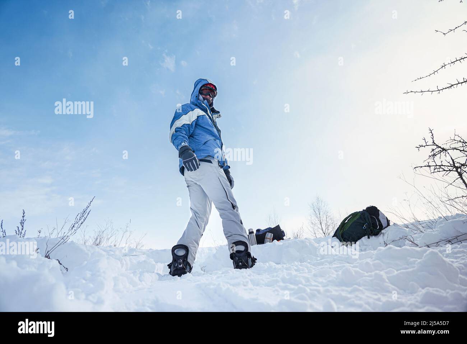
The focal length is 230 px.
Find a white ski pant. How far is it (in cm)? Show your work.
Pixel: (202, 202)
Endpoints: (192, 265), (208, 157)
Size in the image = sqrt((208 - 192)**2 + (265 - 157)**2) = 109 px
Actual size ~ 96.8 cm
Distance from the camera = focal length * actual size / size in the image = 230 * 96.8 / 109 = 204.3 cm
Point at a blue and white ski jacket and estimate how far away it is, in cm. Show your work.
Pixel: (197, 128)
Endpoints: (194, 82), (205, 157)
Size in the image = sqrt((205 - 194)**2 + (157 - 82)**2) = 76 px
Actual size ~ 72.5 cm
Distance from the camera = focal length * actual size / size in the image = 230 * 72.5 / 76 = 219.4 cm
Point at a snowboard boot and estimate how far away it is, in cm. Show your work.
Pixel: (179, 261)
Endpoints: (178, 276), (180, 244)
Size in the image = sqrt((180 - 178)**2 + (276 - 244)**2) = 32 px
Actual size ~ 25.2 cm
Distance from the camera = focal length * actual size / size in the image = 230 * 25.2 / 32 = 181.1 cm
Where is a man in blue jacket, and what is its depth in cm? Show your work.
Pixel: (206, 180)
Endpoints: (194, 82), (234, 268)
Size in the image = sqrt((234 - 194)**2 + (268 - 82)**2) = 190 px
Actual size ~ 171.7 cm
Distance from the camera = focal length * actual size / size in the image = 230 * 171.7 / 190 = 207.8 cm
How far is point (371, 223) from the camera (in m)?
3.098
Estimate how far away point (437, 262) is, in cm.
120.9
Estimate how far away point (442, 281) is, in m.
1.151
